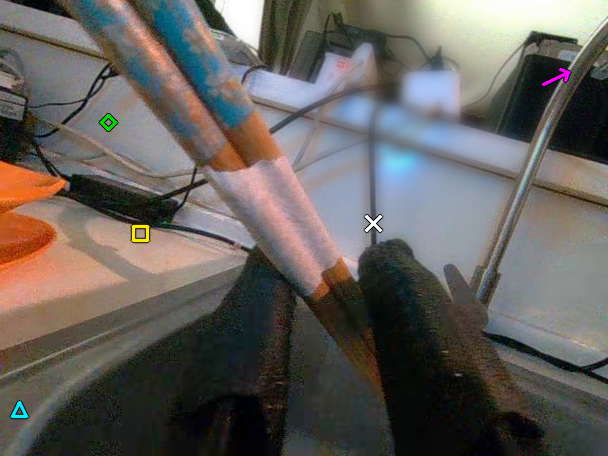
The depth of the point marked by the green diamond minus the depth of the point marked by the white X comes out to 0.161 m.
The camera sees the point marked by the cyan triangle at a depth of 0.149 m.
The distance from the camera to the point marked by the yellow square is 0.454 m.
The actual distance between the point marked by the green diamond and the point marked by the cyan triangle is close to 0.510 m.
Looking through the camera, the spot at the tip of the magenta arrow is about 0.363 m away.
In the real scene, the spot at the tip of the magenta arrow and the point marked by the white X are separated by 0.235 m, point to point.
